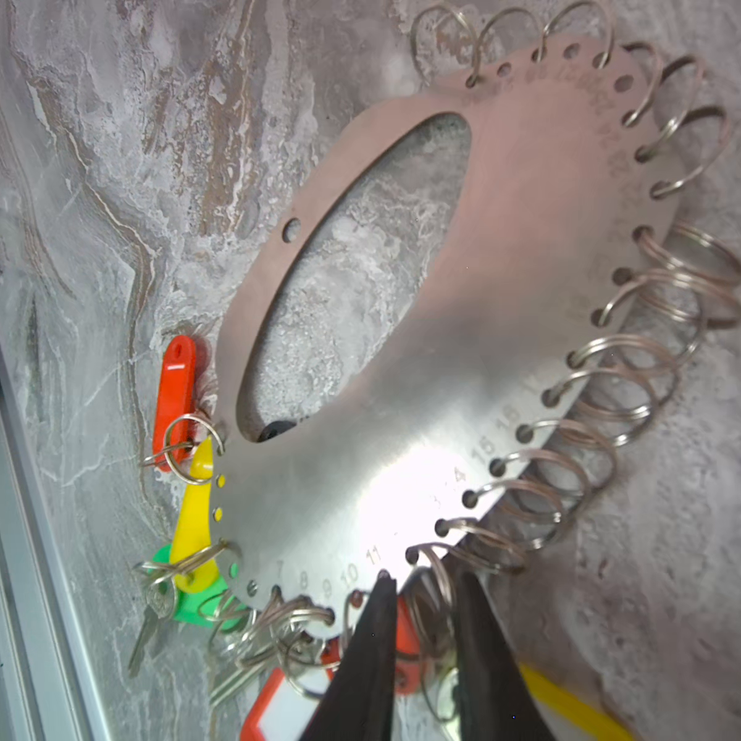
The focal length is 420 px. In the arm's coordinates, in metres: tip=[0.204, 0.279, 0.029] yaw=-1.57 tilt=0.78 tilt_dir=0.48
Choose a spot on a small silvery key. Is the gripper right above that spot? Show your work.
Small silvery key: pixel (152, 616)
Where the gripper would land: (426, 591)
Error right in the picture ≈ -0.119 m
Error up in the picture ≈ -0.025 m
Picture right, in the arm's axes = (cos(yaw), sin(yaw)) = (cos(-1.57), sin(-1.57)) = (0.001, -1.000)
Picture up, in the arm's axes = (-sin(yaw), cos(yaw)) = (1.000, 0.001)
Move = error right × picture right + error up × picture up = -0.119 × (0.001, -1.000) + (-0.025) × (1.000, 0.001) = (-0.025, 0.119) m
Target = tip + move = (0.204, 0.279) + (-0.025, 0.119) = (0.179, 0.398) m
Length of the move = √((-0.025)² + 0.119²) = 0.122 m
Lined up (within 0.02 m)? 0.122 ≥ 0.02, so no
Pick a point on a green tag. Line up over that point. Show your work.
Green tag: pixel (186, 602)
Where the gripper would land: (426, 591)
Error right in the picture ≈ -0.091 m
Error up in the picture ≈ -0.015 m
Picture right, in the arm's axes = (cos(yaw), sin(yaw)) = (cos(-1.57), sin(-1.57)) = (0.001, -1.000)
Picture up, in the arm's axes = (-sin(yaw), cos(yaw)) = (1.000, 0.001)
Move = error right × picture right + error up × picture up = -0.091 × (0.001, -1.000) + (-0.015) × (1.000, 0.001) = (-0.015, 0.091) m
Target = tip + move = (0.204, 0.279) + (-0.015, 0.091) = (0.189, 0.370) m
Length of the move = √((-0.015)² + 0.091²) = 0.092 m
Lined up already (within 0.02 m)? 0.092 ≥ 0.02, so no
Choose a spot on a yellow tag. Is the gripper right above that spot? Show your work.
Yellow tag: pixel (196, 507)
Where the gripper would land: (426, 591)
Error right in the picture ≈ -0.088 m
Error up in the picture ≈ 0.014 m
Picture right, in the arm's axes = (cos(yaw), sin(yaw)) = (cos(-1.57), sin(-1.57)) = (0.001, -1.000)
Picture up, in the arm's axes = (-sin(yaw), cos(yaw)) = (1.000, 0.001)
Move = error right × picture right + error up × picture up = -0.088 × (0.001, -1.000) + 0.014 × (1.000, 0.001) = (0.014, 0.088) m
Target = tip + move = (0.204, 0.279) + (0.014, 0.088) = (0.218, 0.367) m
Length of the move = √(0.014² + 0.088²) = 0.089 m
Lined up (within 0.02 m)? 0.089 ≥ 0.02, so no
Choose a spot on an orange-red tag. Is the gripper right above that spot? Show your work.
Orange-red tag: pixel (173, 385)
Where the gripper would land: (426, 591)
Error right in the picture ≈ -0.107 m
Error up in the picture ≈ 0.055 m
Picture right, in the arm's axes = (cos(yaw), sin(yaw)) = (cos(-1.57), sin(-1.57)) = (0.001, -1.000)
Picture up, in the arm's axes = (-sin(yaw), cos(yaw)) = (1.000, 0.001)
Move = error right × picture right + error up × picture up = -0.107 × (0.001, -1.000) + 0.055 × (1.000, 0.001) = (0.055, 0.107) m
Target = tip + move = (0.204, 0.279) + (0.055, 0.107) = (0.259, 0.386) m
Length of the move = √(0.055² + 0.107²) = 0.120 m
Lined up (within 0.02 m)? 0.120 ≥ 0.02, so no
